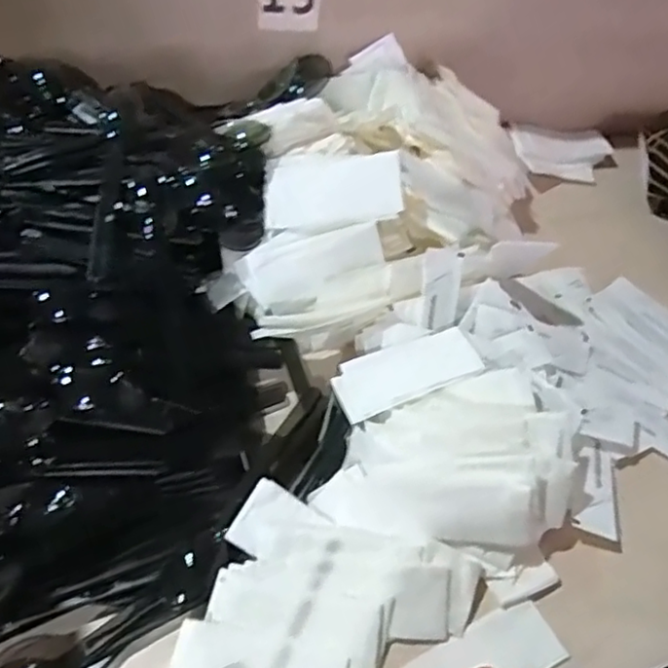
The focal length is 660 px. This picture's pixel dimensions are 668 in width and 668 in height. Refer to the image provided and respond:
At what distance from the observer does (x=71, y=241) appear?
1.421 feet

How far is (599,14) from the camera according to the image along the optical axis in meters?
0.747

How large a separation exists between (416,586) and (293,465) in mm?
111

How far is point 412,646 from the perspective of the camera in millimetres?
386

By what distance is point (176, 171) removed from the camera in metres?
0.460

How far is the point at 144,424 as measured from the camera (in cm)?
40.5

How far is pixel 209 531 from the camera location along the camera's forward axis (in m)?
0.406

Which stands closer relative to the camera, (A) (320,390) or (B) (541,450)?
(B) (541,450)

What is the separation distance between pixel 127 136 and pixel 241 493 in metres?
0.269

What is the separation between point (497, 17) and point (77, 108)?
1.843ft

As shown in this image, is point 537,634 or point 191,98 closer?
point 537,634

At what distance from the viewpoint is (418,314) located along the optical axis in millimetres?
465

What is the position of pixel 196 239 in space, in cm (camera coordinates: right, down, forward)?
(-9.4, -6.5, 44.8)

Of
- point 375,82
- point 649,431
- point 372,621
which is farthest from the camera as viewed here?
point 375,82

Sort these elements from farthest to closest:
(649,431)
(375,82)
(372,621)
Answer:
(375,82)
(649,431)
(372,621)

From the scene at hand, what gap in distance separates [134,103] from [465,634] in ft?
1.390

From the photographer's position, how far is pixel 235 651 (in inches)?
14.69

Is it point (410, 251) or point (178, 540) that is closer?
point (178, 540)

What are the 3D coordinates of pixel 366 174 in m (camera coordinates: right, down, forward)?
(0.023, -0.113, 0.465)

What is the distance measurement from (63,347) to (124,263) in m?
0.071

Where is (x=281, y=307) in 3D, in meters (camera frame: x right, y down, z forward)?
(-0.037, -0.019, 0.470)

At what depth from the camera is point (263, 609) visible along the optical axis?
381 millimetres

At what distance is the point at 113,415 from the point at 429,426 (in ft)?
0.652
